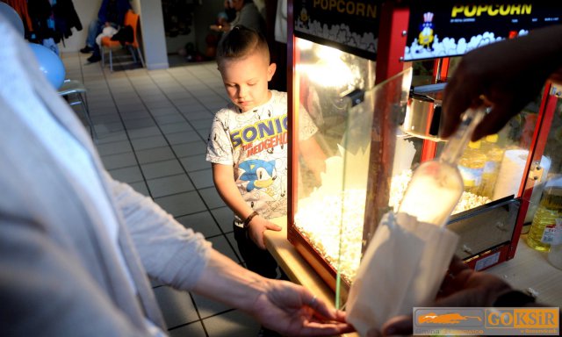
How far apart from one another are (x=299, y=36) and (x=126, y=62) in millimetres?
7325

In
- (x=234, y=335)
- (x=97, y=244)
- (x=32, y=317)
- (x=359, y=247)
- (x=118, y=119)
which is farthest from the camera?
(x=118, y=119)

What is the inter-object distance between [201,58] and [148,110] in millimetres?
3137

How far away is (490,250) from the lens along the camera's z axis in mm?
920

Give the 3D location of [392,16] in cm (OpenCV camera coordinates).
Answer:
(15, -21, 53)

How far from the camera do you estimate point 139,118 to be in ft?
13.9

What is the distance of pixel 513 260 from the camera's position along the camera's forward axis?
3.21ft

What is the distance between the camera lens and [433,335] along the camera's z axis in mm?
576

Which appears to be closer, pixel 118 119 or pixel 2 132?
pixel 2 132

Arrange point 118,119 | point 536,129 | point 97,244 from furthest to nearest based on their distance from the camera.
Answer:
point 118,119, point 536,129, point 97,244

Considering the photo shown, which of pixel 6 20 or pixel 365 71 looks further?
pixel 365 71

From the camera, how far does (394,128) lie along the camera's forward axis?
0.62 m

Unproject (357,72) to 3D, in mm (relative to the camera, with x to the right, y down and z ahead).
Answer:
(138, -173, 693)

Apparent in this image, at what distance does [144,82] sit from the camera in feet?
19.1

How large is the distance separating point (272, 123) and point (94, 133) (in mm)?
2975

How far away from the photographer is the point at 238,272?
0.75 m

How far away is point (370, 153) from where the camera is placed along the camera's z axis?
2.06 ft

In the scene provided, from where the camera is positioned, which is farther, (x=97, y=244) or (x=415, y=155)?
(x=415, y=155)

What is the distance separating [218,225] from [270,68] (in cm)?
130

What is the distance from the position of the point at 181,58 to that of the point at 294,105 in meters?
7.37

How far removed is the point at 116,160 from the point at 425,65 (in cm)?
292

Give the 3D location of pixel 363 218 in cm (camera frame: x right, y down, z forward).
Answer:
(15, 9, 70)

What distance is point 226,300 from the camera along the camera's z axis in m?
0.73
